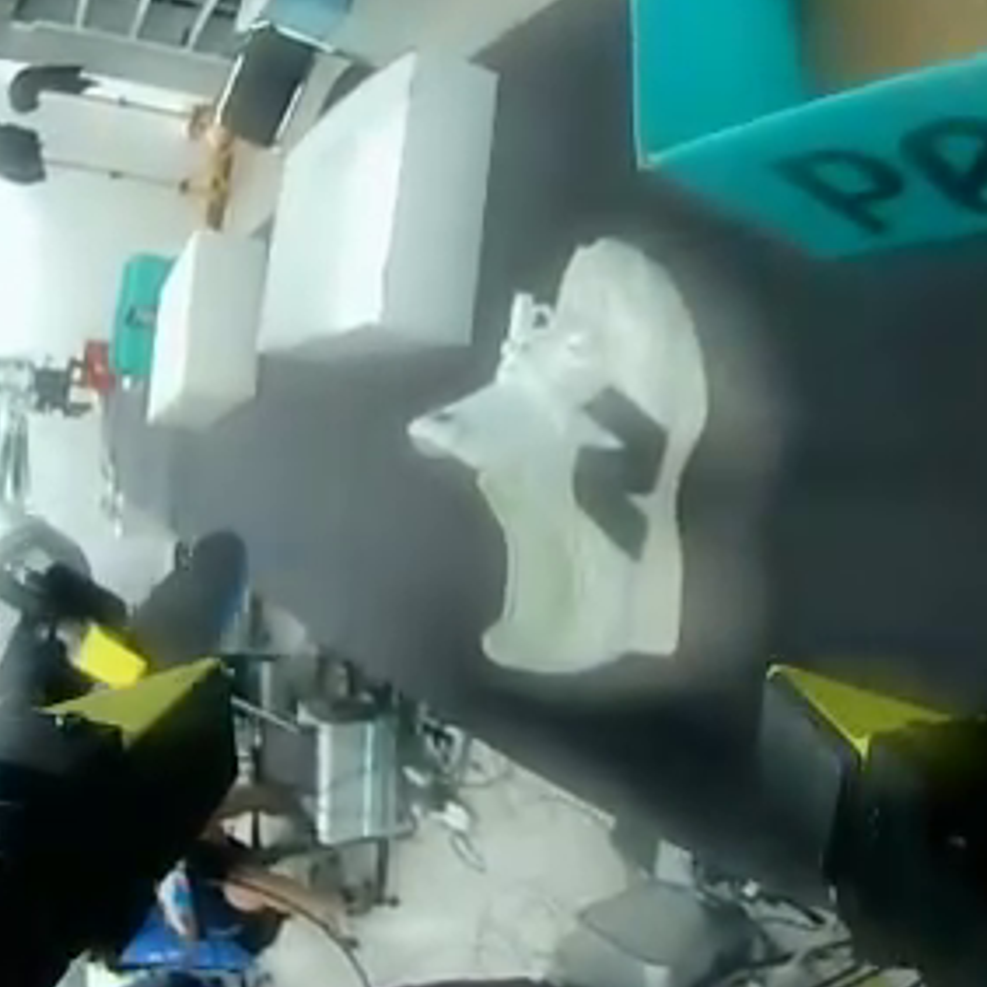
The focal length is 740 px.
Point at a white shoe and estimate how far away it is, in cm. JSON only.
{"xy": [603, 369], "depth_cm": 46.0}
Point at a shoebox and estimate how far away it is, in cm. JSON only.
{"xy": [827, 120], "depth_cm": 24.3}
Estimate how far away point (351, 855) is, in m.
2.316
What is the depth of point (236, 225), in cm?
424.4
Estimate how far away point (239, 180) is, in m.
4.354
